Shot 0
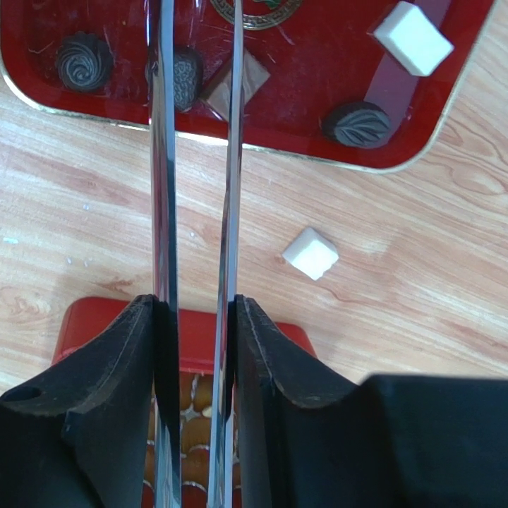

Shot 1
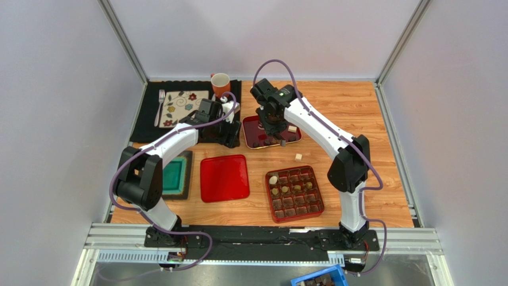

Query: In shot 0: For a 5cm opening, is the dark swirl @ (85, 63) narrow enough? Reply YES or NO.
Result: YES.
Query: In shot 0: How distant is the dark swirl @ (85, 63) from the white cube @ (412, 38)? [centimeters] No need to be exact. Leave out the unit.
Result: 17
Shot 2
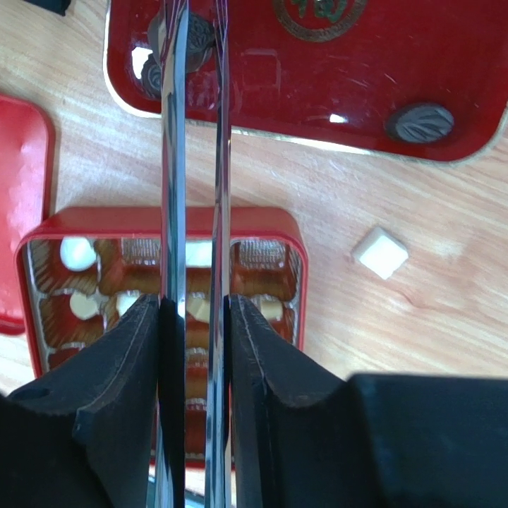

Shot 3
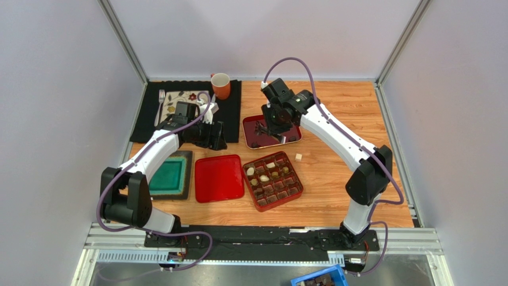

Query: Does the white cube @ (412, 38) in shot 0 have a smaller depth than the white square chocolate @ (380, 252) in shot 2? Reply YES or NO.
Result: YES.
